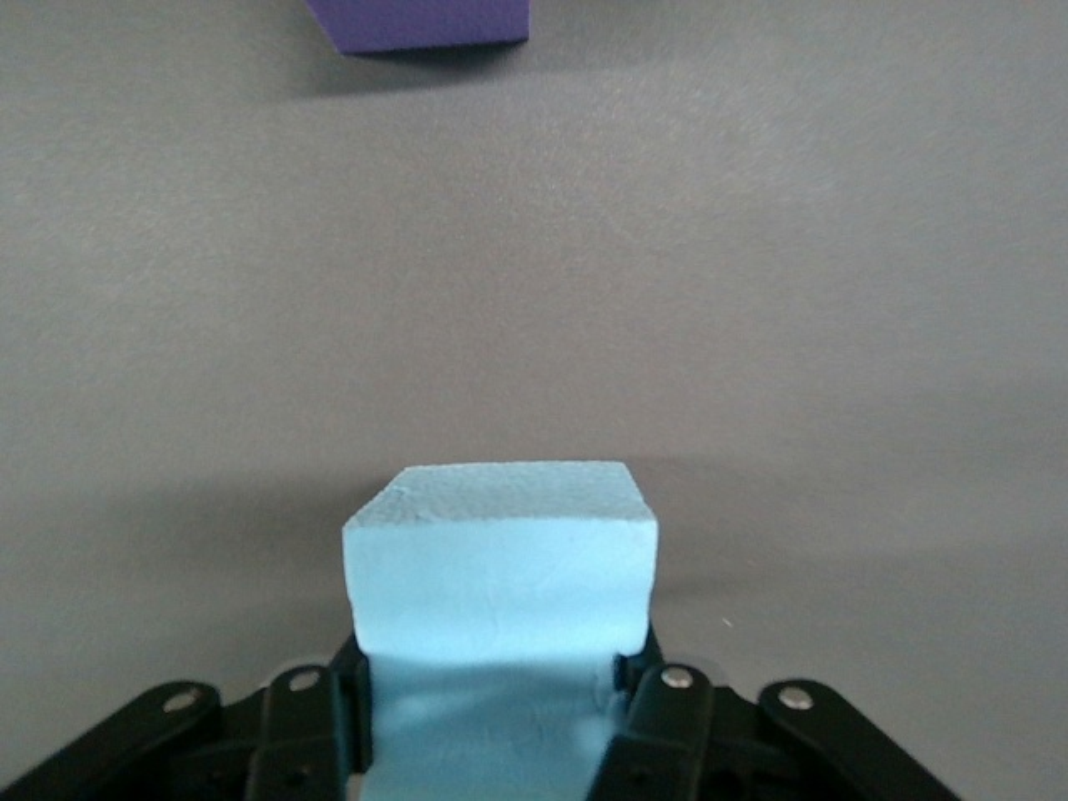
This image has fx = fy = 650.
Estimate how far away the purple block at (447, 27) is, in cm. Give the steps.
Actual size: about 6.2 cm
Edge pixels: (321, 27), (529, 27)
Size in pixels = 529 - 321 = 208 px
Distance = focal length * actual size / size in pixels = 650 * 6.2 / 208 = 19.4 cm
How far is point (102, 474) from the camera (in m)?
0.22
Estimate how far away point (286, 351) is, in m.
0.21
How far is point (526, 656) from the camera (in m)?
0.12
